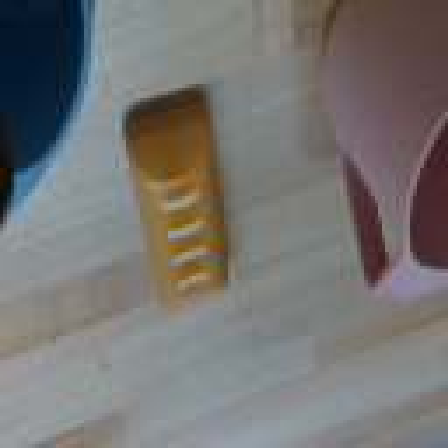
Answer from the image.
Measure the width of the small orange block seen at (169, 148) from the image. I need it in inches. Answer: Around 1.7 inches across.
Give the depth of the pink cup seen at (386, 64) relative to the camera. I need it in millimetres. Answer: 197 millimetres from the camera.
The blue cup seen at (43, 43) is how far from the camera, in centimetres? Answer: The camera is 14.5 centimetres from the blue cup seen at (43, 43).
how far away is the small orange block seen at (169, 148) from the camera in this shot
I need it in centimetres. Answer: That's 22.7 centimetres.
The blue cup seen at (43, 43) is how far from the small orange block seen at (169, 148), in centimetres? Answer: approx 8.9 centimetres
